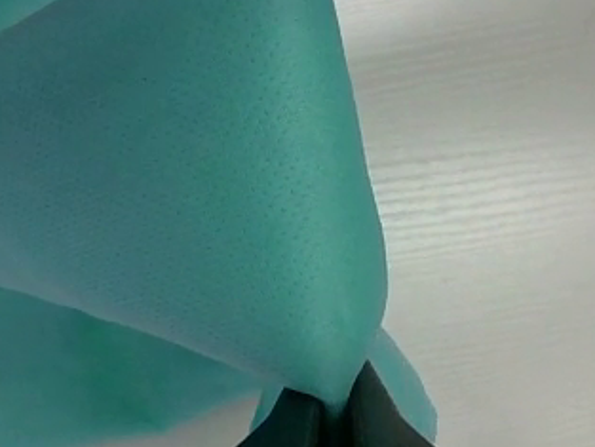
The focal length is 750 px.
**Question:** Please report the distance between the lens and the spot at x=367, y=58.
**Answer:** It's roughly 35.2 centimetres from the lens.

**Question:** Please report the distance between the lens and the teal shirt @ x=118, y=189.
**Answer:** It's roughly 14.7 centimetres from the lens.

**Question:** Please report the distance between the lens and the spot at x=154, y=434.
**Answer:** It's roughly 35.1 centimetres from the lens.

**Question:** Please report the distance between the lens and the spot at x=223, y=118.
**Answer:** It's roughly 12.5 centimetres from the lens.

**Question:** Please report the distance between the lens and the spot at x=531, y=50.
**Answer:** It's roughly 35.5 centimetres from the lens.

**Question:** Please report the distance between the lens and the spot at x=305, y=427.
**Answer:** It's roughly 10.6 centimetres from the lens.

